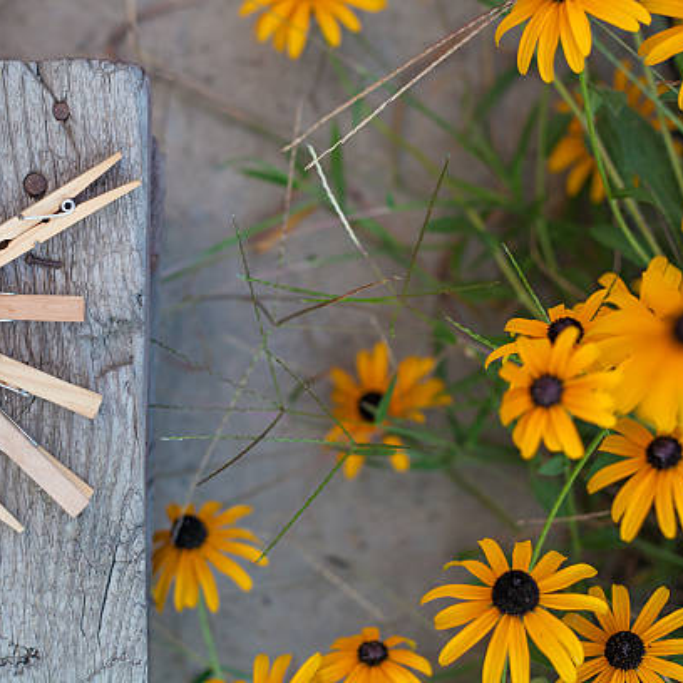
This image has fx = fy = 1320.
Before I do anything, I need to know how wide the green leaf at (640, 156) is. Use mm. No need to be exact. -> 24 mm
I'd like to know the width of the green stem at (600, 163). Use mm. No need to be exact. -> 3 mm
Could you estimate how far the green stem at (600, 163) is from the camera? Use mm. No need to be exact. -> 495 mm
